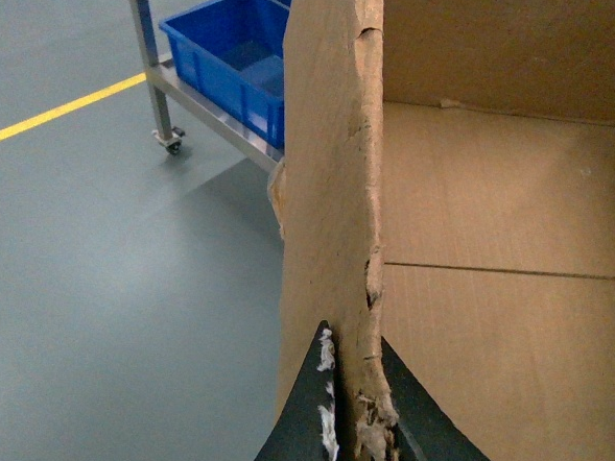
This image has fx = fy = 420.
Q1. Locate a small caster wheel with one point.
A1. [172, 139]

Q2. please estimate depth for the point at [553, 298]
Give it in cm.
A2. 29.4

Q3. Tell me the distance from the viewpoint to the point at [424, 65]. Give it in cm.
A3. 32.1

